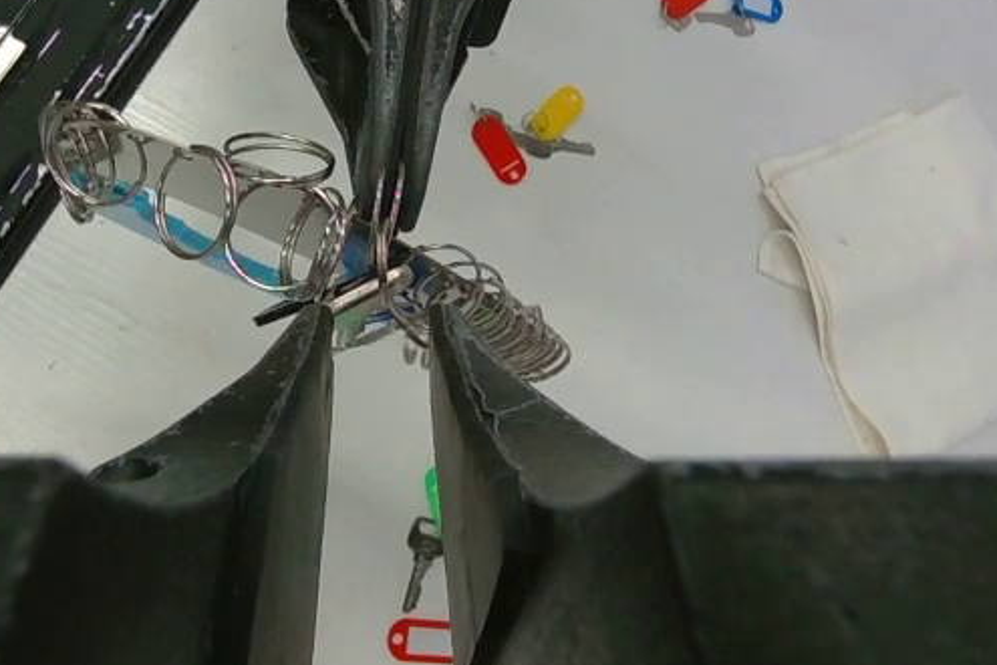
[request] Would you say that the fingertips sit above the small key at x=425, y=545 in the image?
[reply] yes
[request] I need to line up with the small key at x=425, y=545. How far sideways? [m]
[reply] right: 0.021
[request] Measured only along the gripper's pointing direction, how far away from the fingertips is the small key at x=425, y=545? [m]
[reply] 0.063
